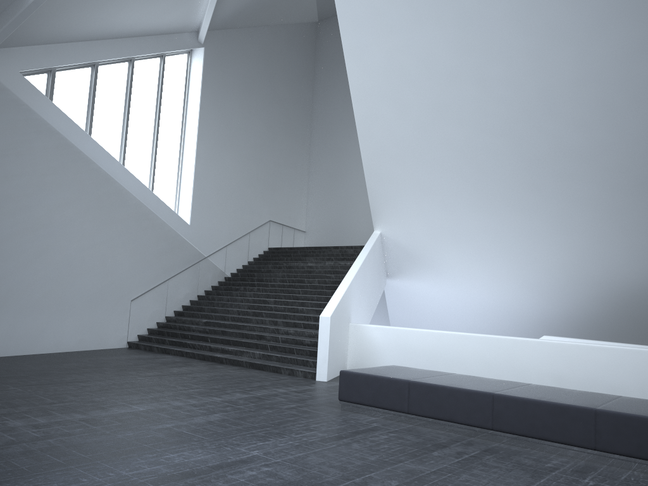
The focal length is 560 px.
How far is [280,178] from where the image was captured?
23324mm

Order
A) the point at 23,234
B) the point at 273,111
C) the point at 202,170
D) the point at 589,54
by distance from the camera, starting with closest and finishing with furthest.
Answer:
the point at 589,54, the point at 23,234, the point at 202,170, the point at 273,111

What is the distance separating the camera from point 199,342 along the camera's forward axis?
47.3 feet

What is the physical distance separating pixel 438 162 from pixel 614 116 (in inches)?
165

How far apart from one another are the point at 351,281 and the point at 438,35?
556cm

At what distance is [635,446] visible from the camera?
18.9ft

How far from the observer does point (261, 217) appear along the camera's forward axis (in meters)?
21.9

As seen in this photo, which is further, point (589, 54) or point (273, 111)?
point (273, 111)

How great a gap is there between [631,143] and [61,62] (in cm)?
1225

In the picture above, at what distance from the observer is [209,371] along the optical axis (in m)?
11.5

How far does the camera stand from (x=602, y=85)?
30.7ft

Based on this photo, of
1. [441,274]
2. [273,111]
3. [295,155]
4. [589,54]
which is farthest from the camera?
[295,155]

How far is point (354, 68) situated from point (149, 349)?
875cm

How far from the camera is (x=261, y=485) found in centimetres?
467

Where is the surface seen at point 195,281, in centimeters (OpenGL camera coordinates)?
(-414, -125, -1802)

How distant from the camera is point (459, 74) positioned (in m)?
11.0

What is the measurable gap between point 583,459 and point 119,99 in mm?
14339

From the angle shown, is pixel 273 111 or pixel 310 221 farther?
pixel 310 221

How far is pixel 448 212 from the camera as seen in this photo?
1420cm

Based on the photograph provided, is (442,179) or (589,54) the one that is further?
(442,179)

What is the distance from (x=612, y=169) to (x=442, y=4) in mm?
4359

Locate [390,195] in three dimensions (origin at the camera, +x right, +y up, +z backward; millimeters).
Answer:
(1802, 1289, -15144)

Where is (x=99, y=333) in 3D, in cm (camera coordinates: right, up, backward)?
(-574, -230, -1431)
